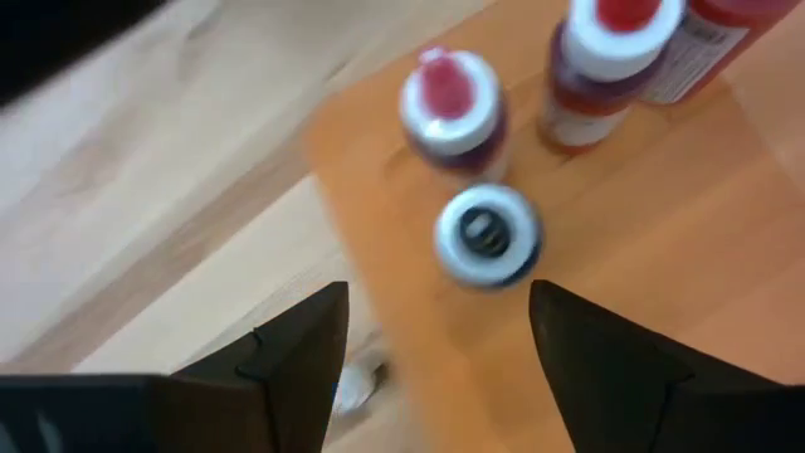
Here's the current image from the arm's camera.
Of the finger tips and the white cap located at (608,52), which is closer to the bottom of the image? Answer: The finger tips are closer to the bottom edge than the white cap located at (608,52).
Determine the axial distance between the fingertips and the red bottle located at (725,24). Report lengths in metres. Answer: The red bottle located at (725,24): 0.04 meters.
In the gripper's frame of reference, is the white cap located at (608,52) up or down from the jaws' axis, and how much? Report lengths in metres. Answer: It's 0.06 meters up.
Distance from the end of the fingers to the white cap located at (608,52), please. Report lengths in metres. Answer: Distance is 0.08 meters.
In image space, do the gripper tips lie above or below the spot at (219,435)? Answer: In the photo, the gripper tips are above the spot at (219,435).
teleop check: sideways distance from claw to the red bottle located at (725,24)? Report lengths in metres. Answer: Roughly 0.09 meters right.
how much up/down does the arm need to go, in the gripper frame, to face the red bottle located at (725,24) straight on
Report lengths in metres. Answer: I'd say 0.07 meters up.
